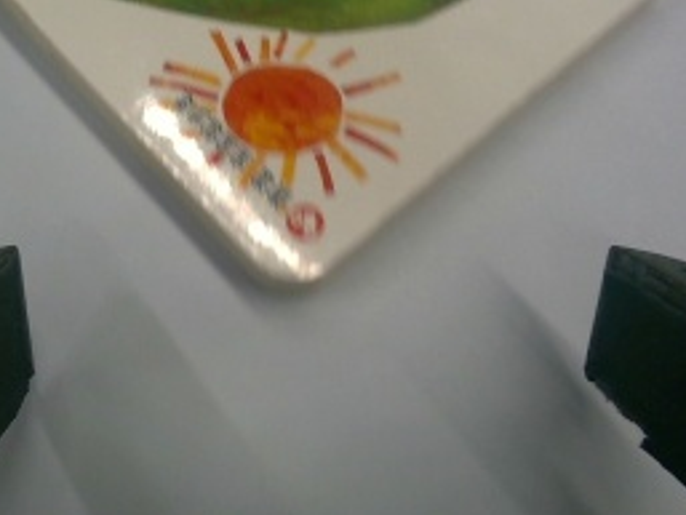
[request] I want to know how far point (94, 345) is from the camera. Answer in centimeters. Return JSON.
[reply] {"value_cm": 9.9}
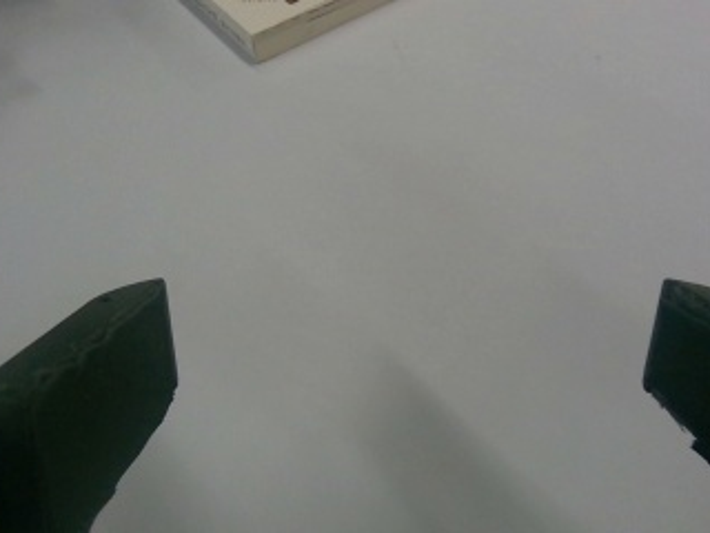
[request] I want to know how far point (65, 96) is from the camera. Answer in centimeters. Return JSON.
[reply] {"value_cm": 23.3}
